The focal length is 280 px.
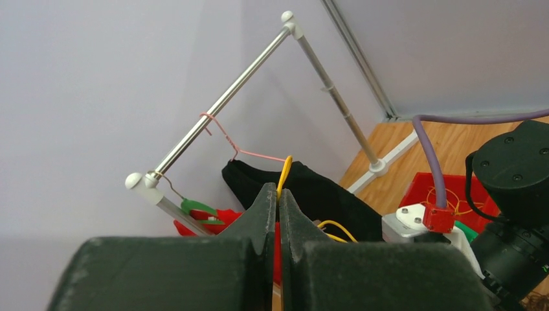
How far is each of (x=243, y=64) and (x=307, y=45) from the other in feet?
0.645

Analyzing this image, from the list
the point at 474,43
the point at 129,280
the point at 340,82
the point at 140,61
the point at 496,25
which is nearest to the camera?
the point at 129,280

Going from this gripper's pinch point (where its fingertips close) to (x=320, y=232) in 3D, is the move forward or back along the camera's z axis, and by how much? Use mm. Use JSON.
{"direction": "back", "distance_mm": 62}

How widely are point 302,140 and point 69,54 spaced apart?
2.052 ft

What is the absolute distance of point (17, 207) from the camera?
526 mm

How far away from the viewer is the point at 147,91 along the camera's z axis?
640mm

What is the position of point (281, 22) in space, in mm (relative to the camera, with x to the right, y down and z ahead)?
(5, -404, 828)

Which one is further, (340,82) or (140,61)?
(340,82)

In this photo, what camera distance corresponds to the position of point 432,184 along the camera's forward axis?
0.712m

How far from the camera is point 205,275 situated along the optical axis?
1.26 inches

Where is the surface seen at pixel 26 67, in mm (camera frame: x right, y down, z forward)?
(-476, -170, 519)

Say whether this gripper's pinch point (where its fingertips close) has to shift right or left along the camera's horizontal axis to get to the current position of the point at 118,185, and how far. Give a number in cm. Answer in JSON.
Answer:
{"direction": "left", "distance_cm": 35.9}

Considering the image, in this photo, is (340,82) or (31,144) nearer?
(31,144)

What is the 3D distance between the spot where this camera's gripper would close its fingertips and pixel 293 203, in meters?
0.033

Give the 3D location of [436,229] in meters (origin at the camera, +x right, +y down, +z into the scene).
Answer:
(0.124, 0.056, 0.219)

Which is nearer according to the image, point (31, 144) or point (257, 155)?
point (31, 144)

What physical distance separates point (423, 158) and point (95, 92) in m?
0.879

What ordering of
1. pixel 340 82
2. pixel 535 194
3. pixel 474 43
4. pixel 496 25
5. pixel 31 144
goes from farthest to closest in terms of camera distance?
pixel 340 82
pixel 474 43
pixel 496 25
pixel 31 144
pixel 535 194

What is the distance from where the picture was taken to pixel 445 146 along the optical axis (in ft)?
2.718

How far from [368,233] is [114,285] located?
1.564 feet

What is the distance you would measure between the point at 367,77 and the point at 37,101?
966mm

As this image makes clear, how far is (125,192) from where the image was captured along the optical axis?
629 mm

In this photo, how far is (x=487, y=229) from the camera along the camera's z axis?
0.269 meters

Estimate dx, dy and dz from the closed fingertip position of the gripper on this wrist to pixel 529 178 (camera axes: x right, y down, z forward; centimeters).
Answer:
(18.3, -0.4, 5.2)

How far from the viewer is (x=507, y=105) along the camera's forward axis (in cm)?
82.4

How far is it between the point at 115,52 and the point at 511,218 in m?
0.717

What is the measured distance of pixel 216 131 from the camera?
0.741 meters
